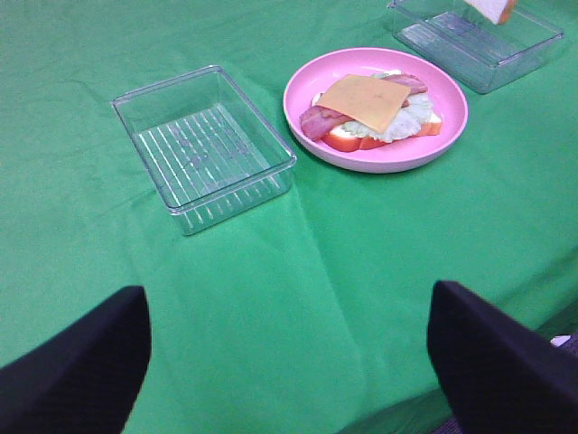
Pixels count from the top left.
The Euclidean distance from the gripper fingertips to the plate at 406,154 is 408 mm.
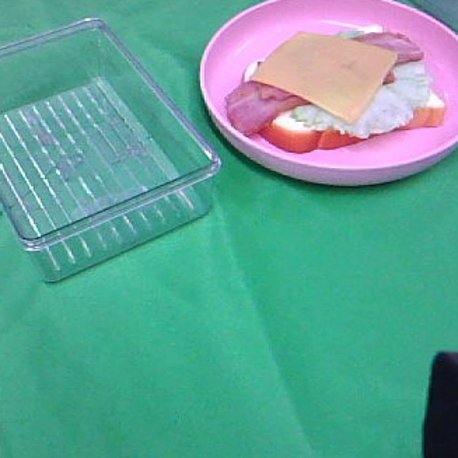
The Euclidean distance from the gripper fingertips to the bacon at 257,102 is 408 mm.
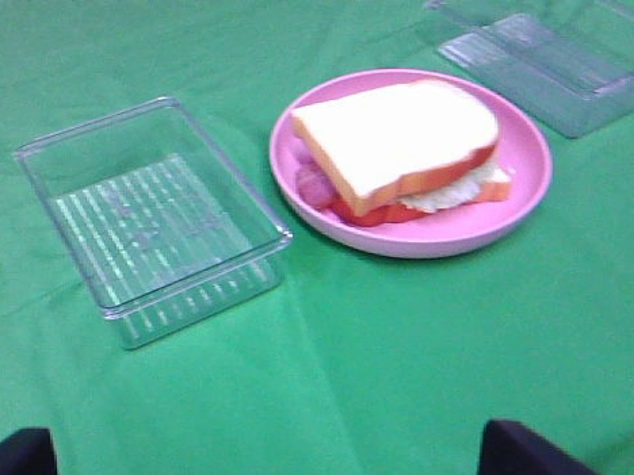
The Euclidean distance from the gripper fingertips to the plate at 454,230 is 407 mm.
